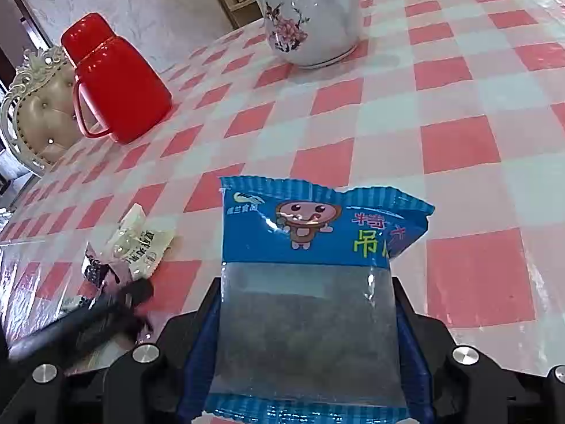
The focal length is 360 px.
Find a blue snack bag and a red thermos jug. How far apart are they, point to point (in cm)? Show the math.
Blue snack bag: at (308, 355), depth ~ 9.4 cm
Red thermos jug: at (123, 89), depth ~ 51.6 cm
Offset in the image plane ~ 37.8 cm
Depth offset = 51.6 - 9.4 = 42.2 cm
Straight-line distance = sqrt(offset in the image plane**2 + depth offset**2) = sqrt(37.8**2 + 42.2**2) = 56.7 cm
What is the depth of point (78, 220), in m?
0.440
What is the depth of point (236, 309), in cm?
10.2
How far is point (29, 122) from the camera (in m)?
0.997
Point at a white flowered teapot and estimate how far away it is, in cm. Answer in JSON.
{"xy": [311, 16], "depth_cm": 37.8}
